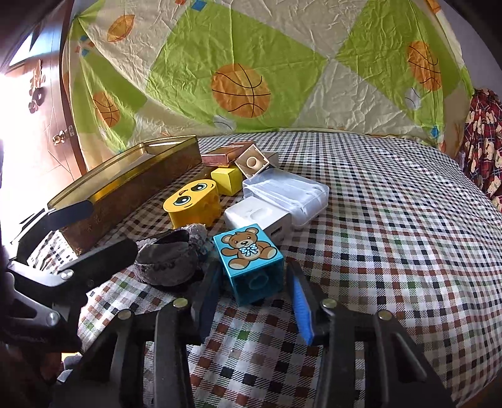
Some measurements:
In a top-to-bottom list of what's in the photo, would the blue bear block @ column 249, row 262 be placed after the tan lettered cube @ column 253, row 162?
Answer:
Yes.
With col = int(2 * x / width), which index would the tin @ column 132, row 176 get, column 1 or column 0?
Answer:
Column 0.
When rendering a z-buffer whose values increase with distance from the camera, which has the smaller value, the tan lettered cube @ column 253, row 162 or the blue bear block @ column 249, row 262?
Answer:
The blue bear block.
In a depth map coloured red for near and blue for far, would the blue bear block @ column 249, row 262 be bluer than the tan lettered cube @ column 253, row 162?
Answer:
No.
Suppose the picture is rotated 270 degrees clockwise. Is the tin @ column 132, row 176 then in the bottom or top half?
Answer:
Bottom.
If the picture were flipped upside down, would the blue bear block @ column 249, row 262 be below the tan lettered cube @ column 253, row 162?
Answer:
No.
